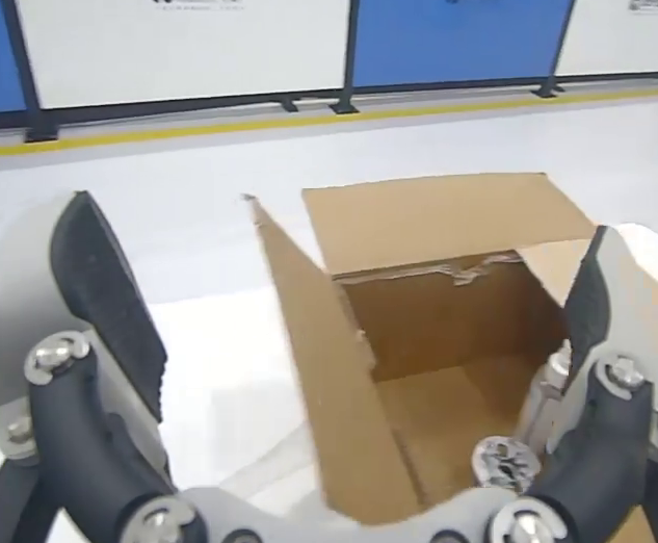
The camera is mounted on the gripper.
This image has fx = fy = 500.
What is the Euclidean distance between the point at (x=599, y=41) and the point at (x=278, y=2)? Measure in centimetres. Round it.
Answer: approx 210 centimetres
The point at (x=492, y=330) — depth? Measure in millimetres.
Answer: Looks like 537 millimetres.
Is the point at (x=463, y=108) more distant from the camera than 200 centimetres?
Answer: yes
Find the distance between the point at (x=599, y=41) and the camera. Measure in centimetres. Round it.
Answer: The point at (x=599, y=41) sits about 291 centimetres away.
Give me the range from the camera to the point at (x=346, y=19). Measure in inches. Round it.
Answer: I'd say 93 inches.
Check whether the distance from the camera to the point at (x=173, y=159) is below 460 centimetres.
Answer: yes
